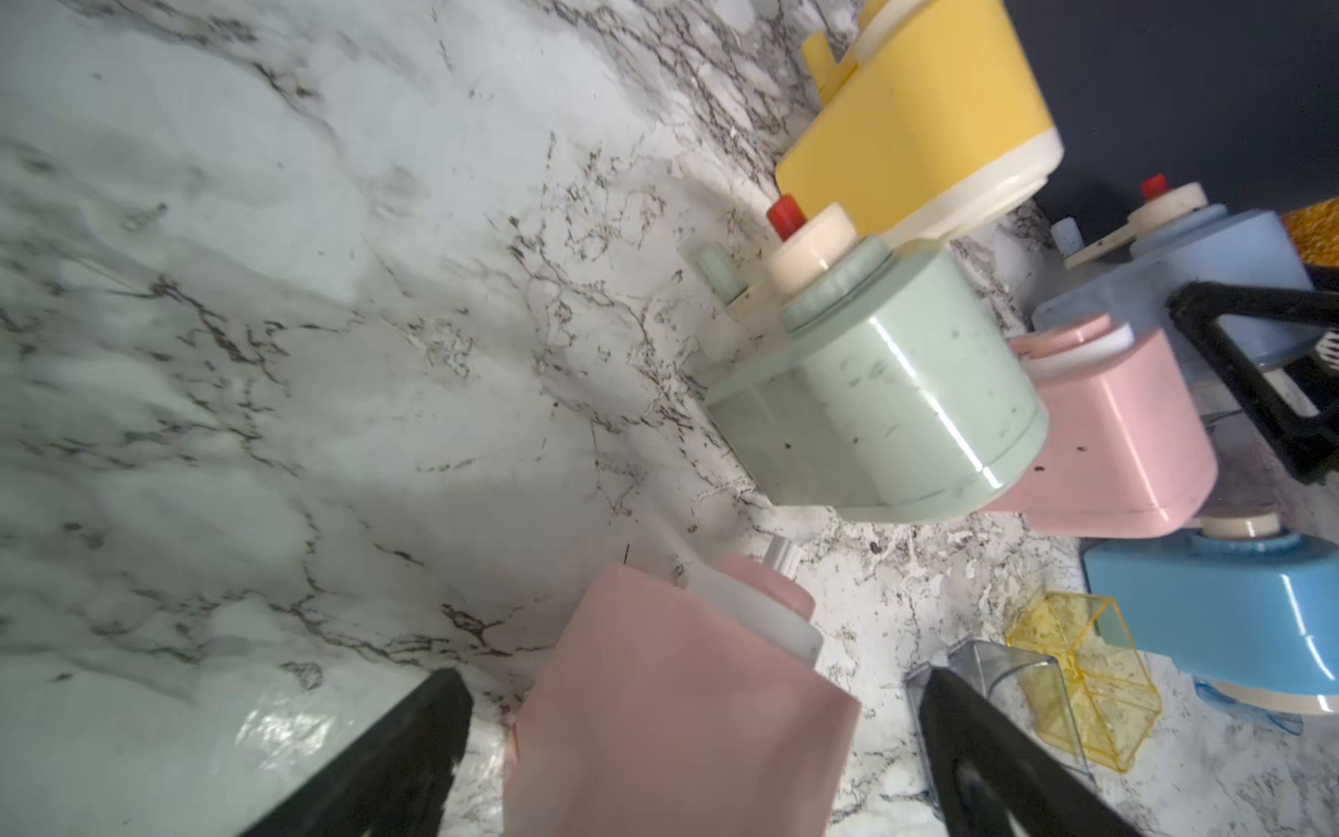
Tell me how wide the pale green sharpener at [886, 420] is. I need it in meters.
I'd say 0.084 m.
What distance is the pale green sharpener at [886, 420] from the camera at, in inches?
I'd say 4.3 in.
